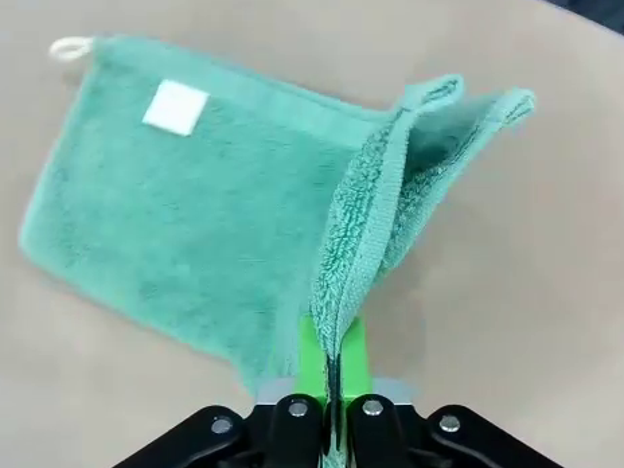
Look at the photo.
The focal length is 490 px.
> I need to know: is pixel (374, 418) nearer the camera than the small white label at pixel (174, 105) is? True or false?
true
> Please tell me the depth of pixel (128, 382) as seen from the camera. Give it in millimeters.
approx. 316 mm
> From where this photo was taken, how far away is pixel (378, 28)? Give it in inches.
approx. 11.8 in
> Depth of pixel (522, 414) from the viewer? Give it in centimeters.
approx. 31.3 cm
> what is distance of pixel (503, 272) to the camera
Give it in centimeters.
approx. 30.7 cm
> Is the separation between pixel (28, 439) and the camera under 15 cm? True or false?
false
